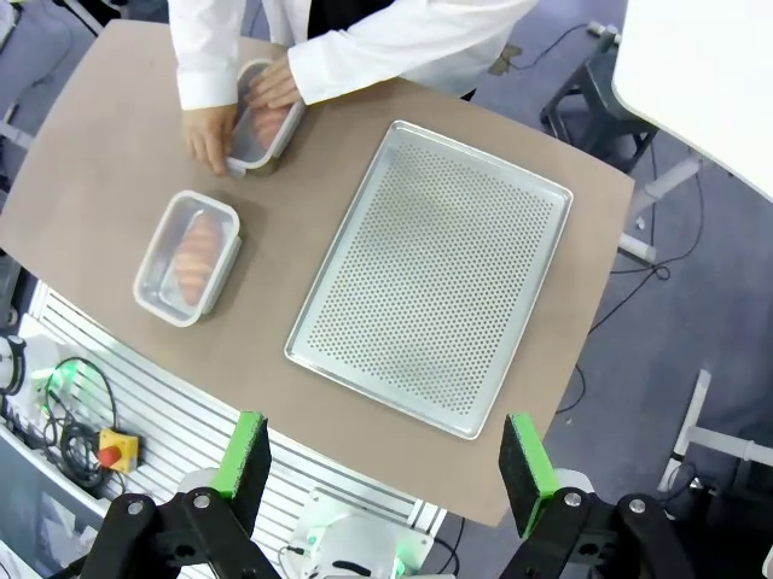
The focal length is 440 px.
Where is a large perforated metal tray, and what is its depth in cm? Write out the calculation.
Position in the image: (441, 272)
Edge pixels: (377, 401), (487, 154)
Size in pixels = √((487 - 377)² + (401 - 154)²) = 270 px
Physical size ≈ 40.9 cm
Distance from the camera = focal length × physical size / size in pixels = 440 × 40.9 / 270 = 66.7 cm
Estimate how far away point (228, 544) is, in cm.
7.6
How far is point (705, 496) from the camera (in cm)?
131.7
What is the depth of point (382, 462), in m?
0.611
